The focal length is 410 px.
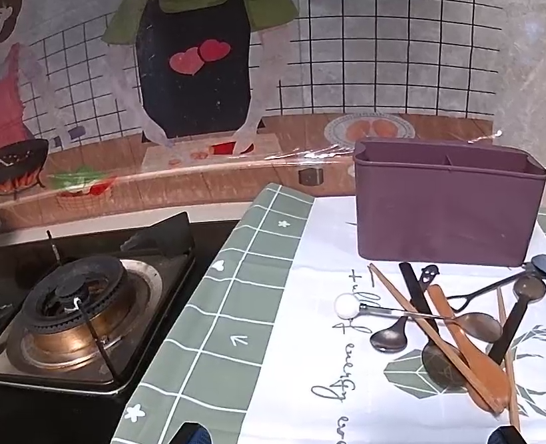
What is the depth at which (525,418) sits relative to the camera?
0.209 metres

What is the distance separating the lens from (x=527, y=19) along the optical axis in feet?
1.364

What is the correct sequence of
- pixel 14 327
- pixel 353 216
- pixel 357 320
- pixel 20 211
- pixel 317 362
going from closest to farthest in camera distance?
pixel 317 362 < pixel 357 320 < pixel 14 327 < pixel 353 216 < pixel 20 211

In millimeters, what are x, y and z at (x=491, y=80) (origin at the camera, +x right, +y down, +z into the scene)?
(271, -202, 465)

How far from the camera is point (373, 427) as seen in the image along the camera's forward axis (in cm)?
22.7

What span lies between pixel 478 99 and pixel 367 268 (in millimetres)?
289

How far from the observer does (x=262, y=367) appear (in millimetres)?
291

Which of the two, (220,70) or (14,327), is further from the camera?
(220,70)

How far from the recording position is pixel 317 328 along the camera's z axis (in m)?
0.323

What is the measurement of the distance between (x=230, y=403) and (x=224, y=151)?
390 mm

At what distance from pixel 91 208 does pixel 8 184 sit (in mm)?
213

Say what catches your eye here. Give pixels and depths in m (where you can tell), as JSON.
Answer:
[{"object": "green-and-white cloth", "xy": [214, 345], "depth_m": 0.310}, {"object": "gas stove", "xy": [80, 311]}, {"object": "purple utensil holder", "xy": [450, 205], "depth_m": 0.359}]

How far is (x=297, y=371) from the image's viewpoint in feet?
0.927

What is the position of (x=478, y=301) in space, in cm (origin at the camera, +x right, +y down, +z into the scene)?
(18.3, 6.6, 32.8)

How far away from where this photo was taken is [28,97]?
58.2 cm

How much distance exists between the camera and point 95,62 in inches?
21.45

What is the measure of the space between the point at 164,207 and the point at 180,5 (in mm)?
296

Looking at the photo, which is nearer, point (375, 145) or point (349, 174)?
point (375, 145)
